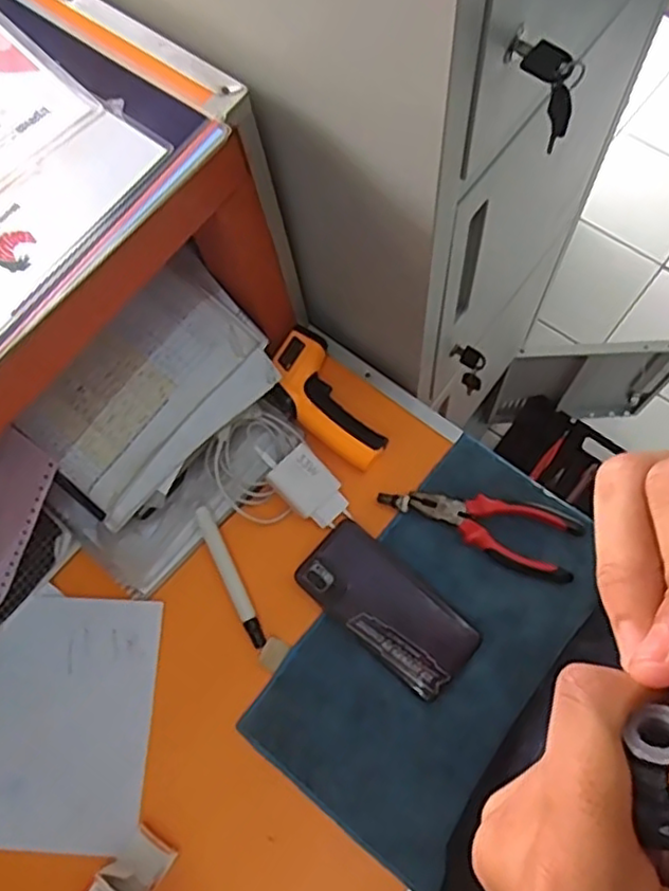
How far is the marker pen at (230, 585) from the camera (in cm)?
63.2
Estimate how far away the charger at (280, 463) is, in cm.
64.6
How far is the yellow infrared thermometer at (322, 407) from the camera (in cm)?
67.3
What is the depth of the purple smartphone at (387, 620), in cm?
62.0
